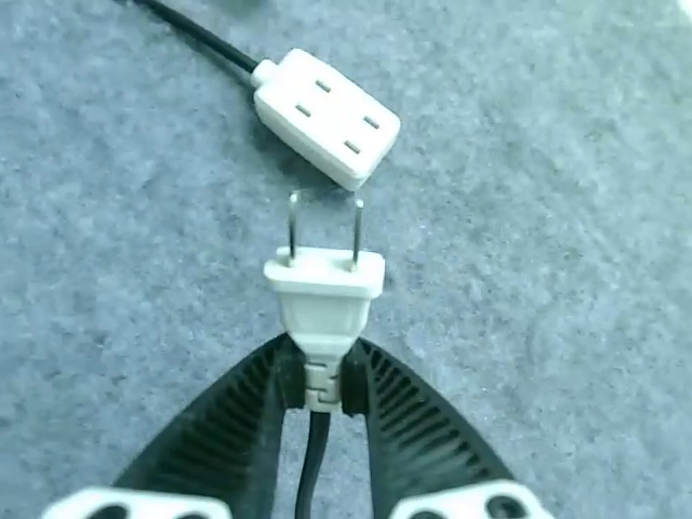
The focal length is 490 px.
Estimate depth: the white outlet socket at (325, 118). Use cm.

17.3

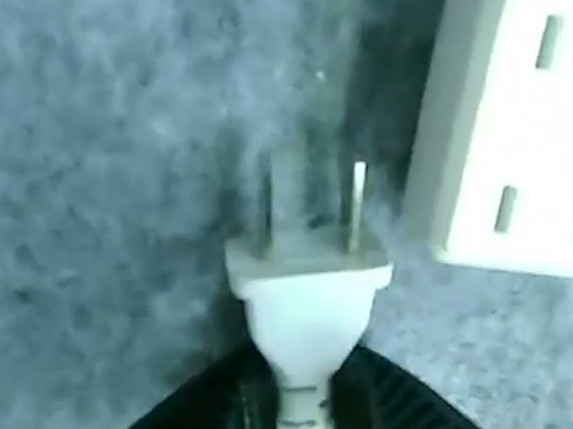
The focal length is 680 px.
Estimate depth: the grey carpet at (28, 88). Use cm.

9.2

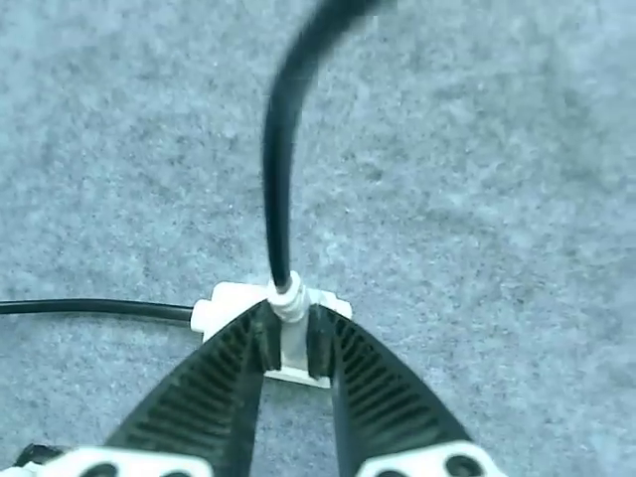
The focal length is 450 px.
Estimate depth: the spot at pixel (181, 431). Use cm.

8.3

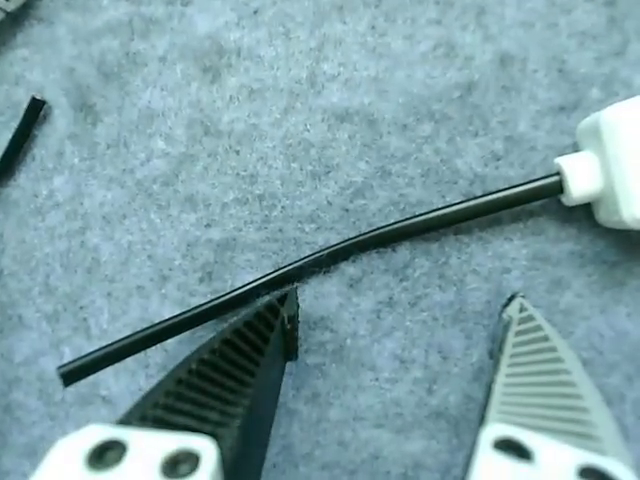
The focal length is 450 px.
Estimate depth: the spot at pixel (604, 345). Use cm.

11.2

